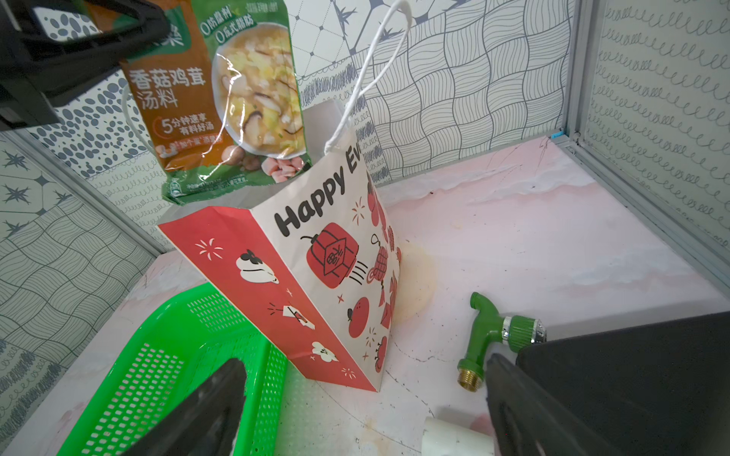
1. Which horizontal direction should the packet be moved so that it is in the centre of the image, not off to one side?
Right.
2. Out of reach or not: with a 220 millimeters straight-line reach from the fingertips, is the bag located at (300,258) out of reach? Reply YES or NO.
NO.
3. In the image, should the packet move up or down to reach the bag located at (300,258)?
Down.
